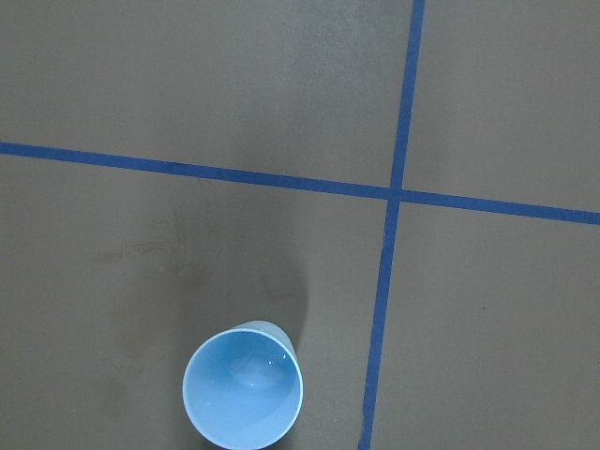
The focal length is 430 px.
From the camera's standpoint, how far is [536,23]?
353mm

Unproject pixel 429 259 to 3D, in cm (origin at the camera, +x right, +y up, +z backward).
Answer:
(10.6, -2.9, -35.3)

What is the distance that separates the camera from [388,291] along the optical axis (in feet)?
1.159

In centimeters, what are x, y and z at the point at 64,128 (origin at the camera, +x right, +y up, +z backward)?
(-19.9, 8.0, -36.3)

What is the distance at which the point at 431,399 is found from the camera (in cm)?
35.1

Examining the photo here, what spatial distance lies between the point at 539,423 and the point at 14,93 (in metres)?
0.514

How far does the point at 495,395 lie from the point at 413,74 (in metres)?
0.270

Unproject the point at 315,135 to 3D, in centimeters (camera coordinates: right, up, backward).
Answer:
(1.3, 7.3, -35.7)

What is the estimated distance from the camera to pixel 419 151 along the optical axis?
1.162 feet

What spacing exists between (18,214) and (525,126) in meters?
0.427

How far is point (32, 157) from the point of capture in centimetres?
36.4

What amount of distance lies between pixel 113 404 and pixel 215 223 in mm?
172

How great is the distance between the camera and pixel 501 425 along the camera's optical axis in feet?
1.146

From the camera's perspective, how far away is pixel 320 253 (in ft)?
1.166

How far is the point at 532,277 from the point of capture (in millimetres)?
350

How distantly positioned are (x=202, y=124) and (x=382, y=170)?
153 mm

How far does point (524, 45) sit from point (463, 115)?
0.076m

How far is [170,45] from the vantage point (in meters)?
0.362
